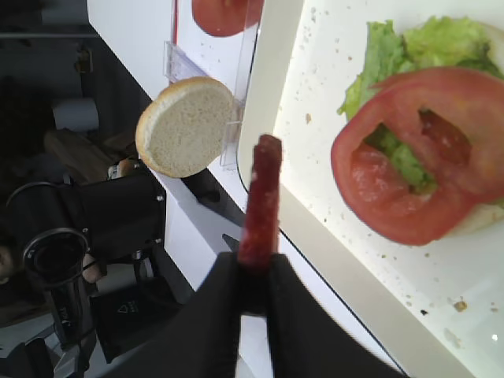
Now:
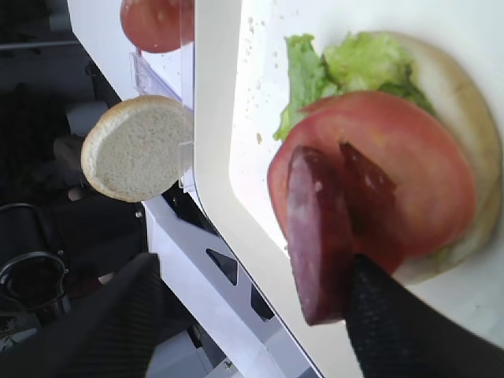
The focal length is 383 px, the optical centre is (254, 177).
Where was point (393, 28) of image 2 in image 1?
[463, 17]
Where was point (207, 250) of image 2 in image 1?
[223, 234]
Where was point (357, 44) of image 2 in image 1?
[439, 27]
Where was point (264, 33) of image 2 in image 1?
[327, 22]
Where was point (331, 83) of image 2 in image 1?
[407, 60]
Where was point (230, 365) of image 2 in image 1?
hidden
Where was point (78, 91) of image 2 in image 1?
[66, 86]
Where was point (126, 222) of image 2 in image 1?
[147, 205]
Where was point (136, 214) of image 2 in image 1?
[158, 197]
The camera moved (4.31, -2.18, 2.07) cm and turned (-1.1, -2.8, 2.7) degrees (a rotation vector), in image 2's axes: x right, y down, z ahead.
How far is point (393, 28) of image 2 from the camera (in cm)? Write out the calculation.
In image 1: (463, 17)
Lens distortion: small
Corrected for the turn = (463, 17) rotated by (1.1, 2.8, -2.7) degrees = (482, -7)
Shift in x = 482 − 393 = 89 px
Pixels from centre = 482 − 254 = 228 px
Depth = (focal length × move right − pixels from centre × move ahead) ÷ shift = (383 × 4.31 − 228 × 2.07) ÷ 89 = (1650.73 − 471.96) ÷ 89 = 1178.77 ÷ 89 = 13.2 cm
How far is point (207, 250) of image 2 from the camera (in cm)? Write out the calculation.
In image 1: (223, 234)
Lens distortion: small
Corrected for the turn = (223, 234) rotated by (1.1, 2.8, -2.7) degrees = (244, 227)
Shift in x = 244 − 207 = 37 px
Pixels from centre = 244 − 254 = -10 px
Depth = (focal length × move right − pixels from centre × move ahead) ÷ shift = (383 × 4.31 − (-10) × 2.07) ÷ 37 = (1650.73 − (-20.7)) ÷ 37 = 1671.43 ÷ 37 = 45.2 cm
